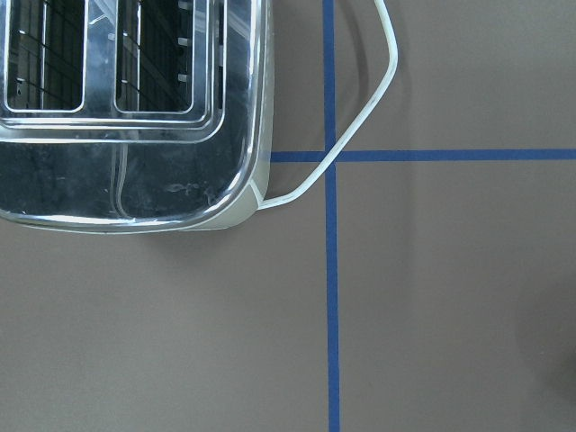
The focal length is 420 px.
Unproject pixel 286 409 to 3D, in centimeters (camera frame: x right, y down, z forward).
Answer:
(-0.1, 17.2, 37.5)

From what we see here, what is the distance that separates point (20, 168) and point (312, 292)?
25.1 cm

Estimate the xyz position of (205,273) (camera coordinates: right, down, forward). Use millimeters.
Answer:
(-74, 50, 377)

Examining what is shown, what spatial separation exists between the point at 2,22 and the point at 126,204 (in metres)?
0.114

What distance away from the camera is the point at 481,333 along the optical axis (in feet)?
1.240

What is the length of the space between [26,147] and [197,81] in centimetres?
8.6

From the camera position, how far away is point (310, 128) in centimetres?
37.9

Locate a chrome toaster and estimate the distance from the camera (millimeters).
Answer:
(127, 108), 215 millimeters

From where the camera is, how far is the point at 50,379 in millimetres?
373

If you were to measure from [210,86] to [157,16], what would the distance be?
116 mm

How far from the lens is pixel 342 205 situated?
0.379 meters

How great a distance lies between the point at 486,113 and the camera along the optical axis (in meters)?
0.381

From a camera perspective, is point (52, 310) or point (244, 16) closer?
point (244, 16)

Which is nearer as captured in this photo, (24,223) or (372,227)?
(24,223)

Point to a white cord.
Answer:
[351, 130]

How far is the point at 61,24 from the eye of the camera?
25.2cm

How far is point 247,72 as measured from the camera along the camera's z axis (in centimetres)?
20.1

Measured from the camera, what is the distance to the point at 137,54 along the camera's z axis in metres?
0.230

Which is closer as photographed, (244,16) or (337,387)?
(244,16)
